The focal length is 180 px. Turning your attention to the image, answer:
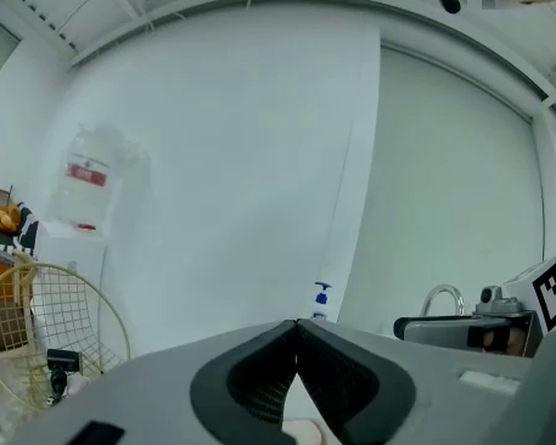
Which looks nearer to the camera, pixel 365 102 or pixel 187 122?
pixel 365 102

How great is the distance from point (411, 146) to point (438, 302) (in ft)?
2.527

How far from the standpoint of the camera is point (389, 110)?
79.2cm

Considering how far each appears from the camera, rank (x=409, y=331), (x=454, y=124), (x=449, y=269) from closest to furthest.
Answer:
1. (x=409, y=331)
2. (x=449, y=269)
3. (x=454, y=124)

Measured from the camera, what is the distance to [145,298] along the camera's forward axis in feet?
2.207

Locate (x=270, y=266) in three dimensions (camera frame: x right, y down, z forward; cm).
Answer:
(-2.6, 14.9, 60.5)

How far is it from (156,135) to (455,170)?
5.079ft

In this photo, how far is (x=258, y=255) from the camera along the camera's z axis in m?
0.618

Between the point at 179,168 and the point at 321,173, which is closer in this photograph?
the point at 321,173

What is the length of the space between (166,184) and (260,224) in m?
0.474

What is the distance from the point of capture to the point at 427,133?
737 mm

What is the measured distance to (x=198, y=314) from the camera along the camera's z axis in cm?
62.3

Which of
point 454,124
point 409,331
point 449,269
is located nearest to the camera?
point 409,331

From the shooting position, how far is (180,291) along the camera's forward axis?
2.131 ft

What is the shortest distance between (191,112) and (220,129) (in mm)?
230

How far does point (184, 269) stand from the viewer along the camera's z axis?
0.660 metres

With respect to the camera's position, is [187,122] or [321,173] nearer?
[321,173]

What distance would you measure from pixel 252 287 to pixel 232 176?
0.411m

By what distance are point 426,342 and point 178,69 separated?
1.529 metres

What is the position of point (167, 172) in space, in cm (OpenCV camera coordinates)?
(-49.3, -22.3, 74.9)

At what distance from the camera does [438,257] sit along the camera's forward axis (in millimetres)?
645

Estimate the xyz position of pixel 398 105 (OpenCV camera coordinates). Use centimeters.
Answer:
(65.1, -66.2, 78.8)

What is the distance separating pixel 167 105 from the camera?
2.756 ft
